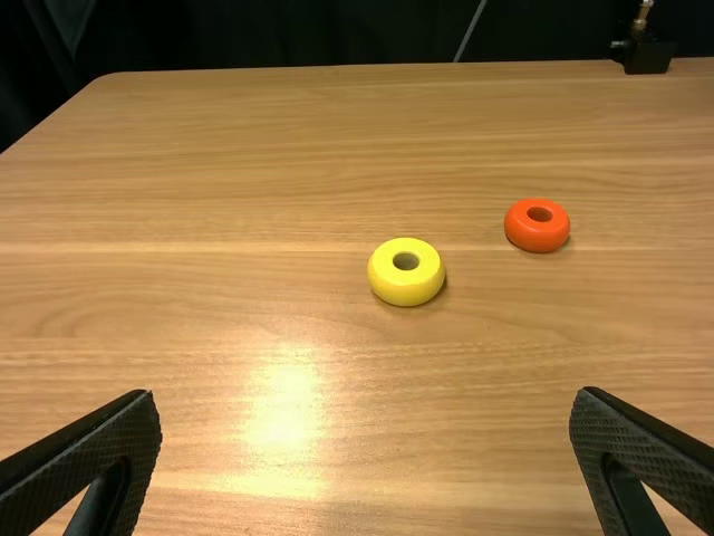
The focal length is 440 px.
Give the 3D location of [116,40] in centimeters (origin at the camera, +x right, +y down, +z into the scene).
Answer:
(-38.7, -35.6, 68.3)

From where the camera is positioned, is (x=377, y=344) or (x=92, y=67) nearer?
(x=377, y=344)

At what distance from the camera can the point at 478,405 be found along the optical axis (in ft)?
0.729

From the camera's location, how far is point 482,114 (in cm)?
45.2

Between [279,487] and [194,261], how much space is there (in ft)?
0.568

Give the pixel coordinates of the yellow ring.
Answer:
[406, 271]

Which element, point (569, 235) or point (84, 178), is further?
point (84, 178)

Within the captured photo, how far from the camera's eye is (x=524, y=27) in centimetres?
65.2

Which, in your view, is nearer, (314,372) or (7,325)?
(314,372)

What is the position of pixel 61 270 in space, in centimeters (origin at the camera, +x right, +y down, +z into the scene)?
(-21.5, 0.4, 31.1)

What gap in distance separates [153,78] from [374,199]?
0.406m

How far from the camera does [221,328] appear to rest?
266 mm

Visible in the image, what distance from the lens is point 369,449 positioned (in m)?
0.209

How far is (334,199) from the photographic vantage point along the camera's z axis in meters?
0.356

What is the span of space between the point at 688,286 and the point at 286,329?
0.253m

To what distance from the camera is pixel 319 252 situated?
12.25 inches

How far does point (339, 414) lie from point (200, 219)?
8.02 inches

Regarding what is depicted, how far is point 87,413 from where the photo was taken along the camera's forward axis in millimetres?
230
